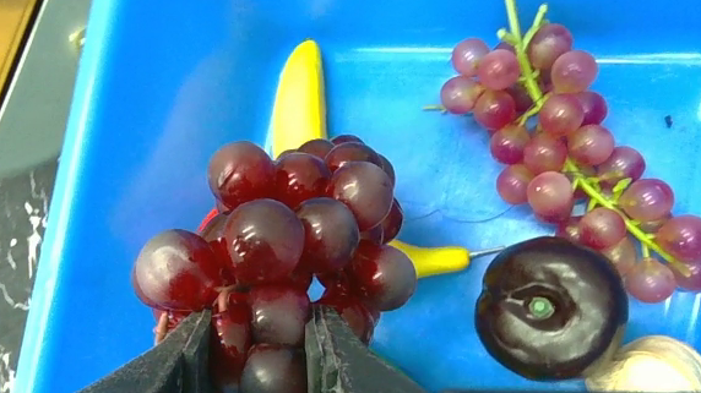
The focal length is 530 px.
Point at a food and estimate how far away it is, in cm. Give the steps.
Location: (522, 82)
Endpoints: (493, 49), (666, 298)
Size in pixels = √((666 - 493)² + (298 - 49)²) = 303 px
True size ≈ 13.2 cm
Distance = focal length · true size / size in pixels = 530 · 13.2 / 303 = 23.1 cm
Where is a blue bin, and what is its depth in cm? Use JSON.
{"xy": [693, 22], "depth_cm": 22.8}
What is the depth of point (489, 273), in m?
0.232
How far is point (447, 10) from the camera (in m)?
0.267
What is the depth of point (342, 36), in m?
0.313
